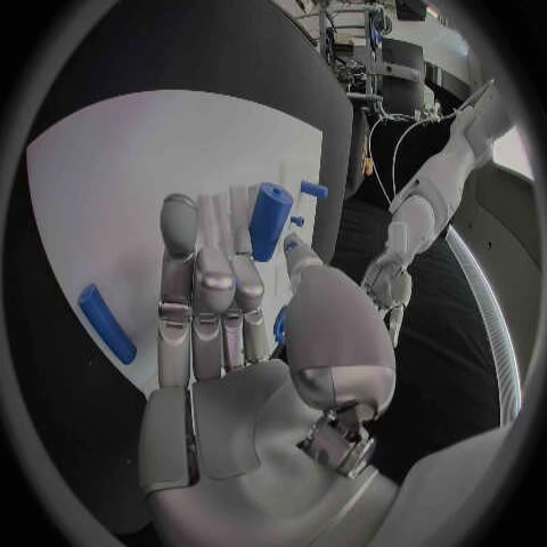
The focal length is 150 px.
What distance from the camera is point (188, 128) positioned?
3.26 inches

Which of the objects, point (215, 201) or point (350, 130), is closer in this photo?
point (215, 201)

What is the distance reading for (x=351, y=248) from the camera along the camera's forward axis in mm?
1521

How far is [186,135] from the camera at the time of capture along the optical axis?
84mm

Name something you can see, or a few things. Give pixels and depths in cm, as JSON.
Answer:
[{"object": "blue peg", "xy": [269, 220], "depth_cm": 13.7}]

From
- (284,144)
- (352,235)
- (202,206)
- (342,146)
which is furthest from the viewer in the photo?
(352,235)

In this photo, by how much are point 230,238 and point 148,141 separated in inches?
3.98

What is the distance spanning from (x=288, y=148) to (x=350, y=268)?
1365 millimetres

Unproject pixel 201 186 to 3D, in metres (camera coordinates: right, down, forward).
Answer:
(-0.054, -0.055, 0.109)

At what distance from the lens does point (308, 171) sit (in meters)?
0.25

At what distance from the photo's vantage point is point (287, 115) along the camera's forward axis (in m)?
0.16

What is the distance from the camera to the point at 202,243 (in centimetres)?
12.6

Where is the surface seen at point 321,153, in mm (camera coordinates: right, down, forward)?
(115, -207, 284)

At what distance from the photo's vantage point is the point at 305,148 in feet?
0.72

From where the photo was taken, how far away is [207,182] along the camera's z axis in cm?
11.2

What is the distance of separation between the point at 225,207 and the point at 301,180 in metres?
0.15

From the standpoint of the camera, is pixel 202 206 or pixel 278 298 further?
pixel 278 298

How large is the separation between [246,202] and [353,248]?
167.4 cm
